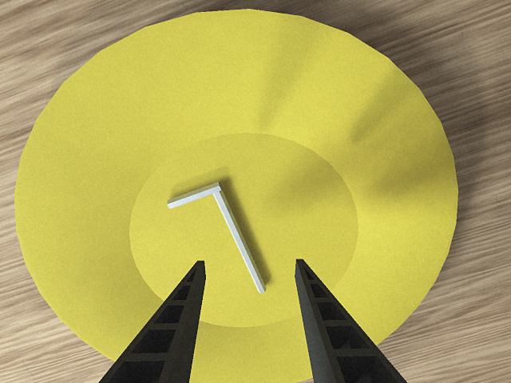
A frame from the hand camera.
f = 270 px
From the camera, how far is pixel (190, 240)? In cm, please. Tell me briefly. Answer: The camera sees pixel (190, 240) at a depth of 16.7cm.
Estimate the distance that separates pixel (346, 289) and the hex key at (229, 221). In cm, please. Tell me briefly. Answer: Pixel (346, 289) and the hex key at (229, 221) are 9.9cm apart.
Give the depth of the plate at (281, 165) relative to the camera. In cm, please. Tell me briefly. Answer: The scene depth at the plate at (281, 165) is 15.2cm.
